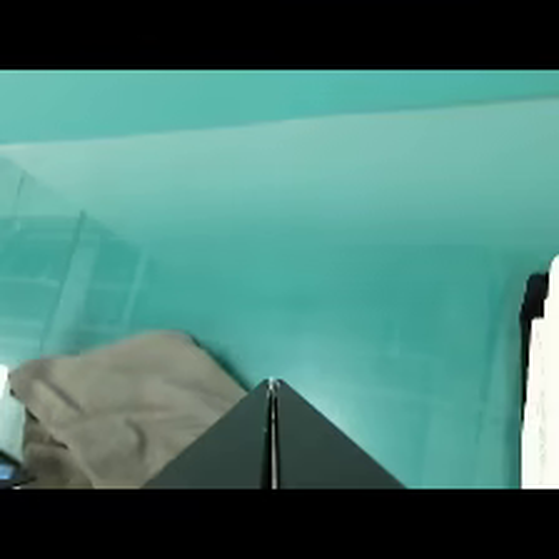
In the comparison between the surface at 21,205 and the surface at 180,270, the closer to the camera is the surface at 180,270.
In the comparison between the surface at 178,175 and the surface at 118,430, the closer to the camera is the surface at 118,430.
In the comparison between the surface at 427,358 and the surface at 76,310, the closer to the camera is the surface at 427,358.
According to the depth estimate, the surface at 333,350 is 56.1 cm from the camera.
